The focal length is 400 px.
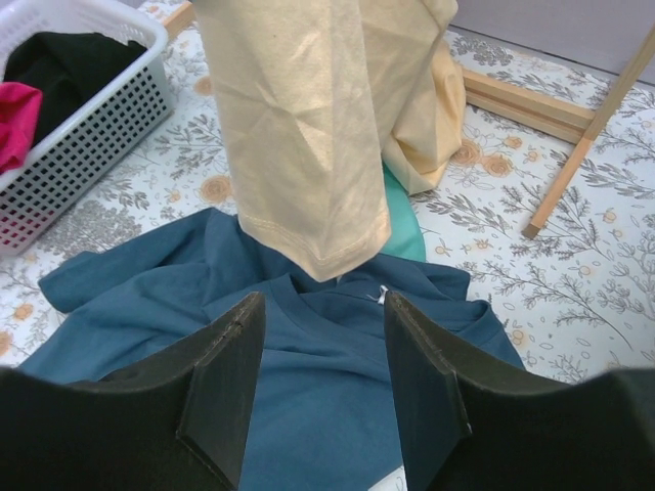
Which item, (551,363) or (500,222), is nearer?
(551,363)

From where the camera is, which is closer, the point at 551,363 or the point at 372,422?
the point at 372,422

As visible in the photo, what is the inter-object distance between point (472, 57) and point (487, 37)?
4.7 centimetres

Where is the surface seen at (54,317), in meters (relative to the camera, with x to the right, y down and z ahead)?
(-0.296, 0.073, 0.430)

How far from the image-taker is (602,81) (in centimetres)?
47.7

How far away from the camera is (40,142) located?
0.395 m

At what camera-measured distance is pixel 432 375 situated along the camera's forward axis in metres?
0.080

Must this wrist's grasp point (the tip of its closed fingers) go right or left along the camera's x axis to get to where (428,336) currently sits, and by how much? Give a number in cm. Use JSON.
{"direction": "right", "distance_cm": 2.6}

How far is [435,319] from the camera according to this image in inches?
13.25

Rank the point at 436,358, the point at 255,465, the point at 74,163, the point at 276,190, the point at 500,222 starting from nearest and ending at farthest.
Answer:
the point at 436,358 → the point at 276,190 → the point at 255,465 → the point at 500,222 → the point at 74,163

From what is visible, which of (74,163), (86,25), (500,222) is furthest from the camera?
(86,25)

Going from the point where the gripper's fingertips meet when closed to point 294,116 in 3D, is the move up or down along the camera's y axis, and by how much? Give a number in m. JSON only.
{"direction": "up", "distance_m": 0.076}

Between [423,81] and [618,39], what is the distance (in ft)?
1.012

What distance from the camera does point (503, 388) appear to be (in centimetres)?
6.4

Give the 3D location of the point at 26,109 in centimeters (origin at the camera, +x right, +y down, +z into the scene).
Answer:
(-29.7, -13.8, 39.0)

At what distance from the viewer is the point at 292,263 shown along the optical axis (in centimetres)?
40.6

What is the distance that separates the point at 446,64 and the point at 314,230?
12.63 inches

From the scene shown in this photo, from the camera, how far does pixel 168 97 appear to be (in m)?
0.517

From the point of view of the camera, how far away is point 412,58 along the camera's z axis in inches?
10.19

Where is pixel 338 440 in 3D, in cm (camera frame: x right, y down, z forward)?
(0.8, 14.3, 30.1)

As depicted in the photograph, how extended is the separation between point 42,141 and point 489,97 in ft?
1.581

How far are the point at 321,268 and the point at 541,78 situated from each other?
0.436 metres

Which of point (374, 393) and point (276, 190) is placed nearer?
point (276, 190)

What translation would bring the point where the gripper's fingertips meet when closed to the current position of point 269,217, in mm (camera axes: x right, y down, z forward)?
(-32, -38, 78)

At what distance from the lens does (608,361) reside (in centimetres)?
34.1

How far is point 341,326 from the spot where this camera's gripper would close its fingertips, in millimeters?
183

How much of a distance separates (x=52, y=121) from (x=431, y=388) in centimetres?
47.0
